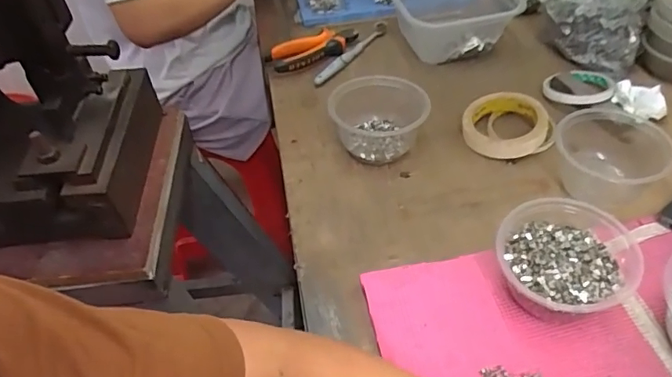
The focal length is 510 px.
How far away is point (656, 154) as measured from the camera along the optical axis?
0.571 meters

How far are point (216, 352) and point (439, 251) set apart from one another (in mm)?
281

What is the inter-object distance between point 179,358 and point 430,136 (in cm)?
41.2

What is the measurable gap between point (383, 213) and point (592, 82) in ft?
1.196

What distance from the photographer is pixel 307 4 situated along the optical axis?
2.829 feet

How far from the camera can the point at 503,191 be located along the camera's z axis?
0.551 meters

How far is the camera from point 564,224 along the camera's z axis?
452 millimetres

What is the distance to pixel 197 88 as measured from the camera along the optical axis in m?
0.962

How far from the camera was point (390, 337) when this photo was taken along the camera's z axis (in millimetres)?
438

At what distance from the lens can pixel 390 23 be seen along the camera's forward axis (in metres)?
0.792

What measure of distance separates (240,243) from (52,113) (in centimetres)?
45.7

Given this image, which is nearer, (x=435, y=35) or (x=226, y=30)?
(x=435, y=35)

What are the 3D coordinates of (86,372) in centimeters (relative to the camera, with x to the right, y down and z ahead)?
(-11.8, 8.8, 24.5)

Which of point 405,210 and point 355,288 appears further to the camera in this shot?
point 405,210

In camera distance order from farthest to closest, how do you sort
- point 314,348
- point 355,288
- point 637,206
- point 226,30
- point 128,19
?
point 226,30, point 128,19, point 637,206, point 355,288, point 314,348

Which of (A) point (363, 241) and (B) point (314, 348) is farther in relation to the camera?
(A) point (363, 241)

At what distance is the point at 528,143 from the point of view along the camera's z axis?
0.572m

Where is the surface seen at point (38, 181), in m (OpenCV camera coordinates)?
(-0.308, -0.007, 0.541)

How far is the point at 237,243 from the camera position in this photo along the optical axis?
95.8cm

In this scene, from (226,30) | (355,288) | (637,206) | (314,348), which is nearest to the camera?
(314,348)

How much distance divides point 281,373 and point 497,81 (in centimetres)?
50.5

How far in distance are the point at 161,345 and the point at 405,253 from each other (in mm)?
286

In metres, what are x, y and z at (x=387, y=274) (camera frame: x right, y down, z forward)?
(0.049, 0.082, 0.476)
